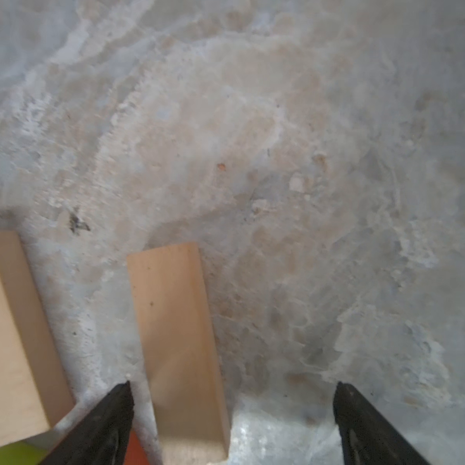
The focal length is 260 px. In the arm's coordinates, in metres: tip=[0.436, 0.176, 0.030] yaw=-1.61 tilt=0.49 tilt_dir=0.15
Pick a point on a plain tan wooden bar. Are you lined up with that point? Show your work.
Plain tan wooden bar: pixel (169, 293)
Spot straight below the gripper: (232, 382)
Error right in the picture ≈ -0.021 m
Error up in the picture ≈ 0.036 m
Picture right, in the arm's axes = (cos(yaw), sin(yaw)) = (cos(-1.61), sin(-1.61)) = (-0.039, -0.999)
Picture up, in the arm's axes = (-sin(yaw), cos(yaw)) = (0.999, -0.039)
Move = error right × picture right + error up × picture up = -0.021 × (-0.039, -0.999) + 0.036 × (0.999, -0.039) = (0.037, 0.020) m
Goal = tip + move = (0.436, 0.176) + (0.037, 0.020) = (0.473, 0.196) m
Distance to move = √(0.037² + 0.020²) = 0.042 m
Lined up (within 0.02 m)? 0.042 ≥ 0.02, so no
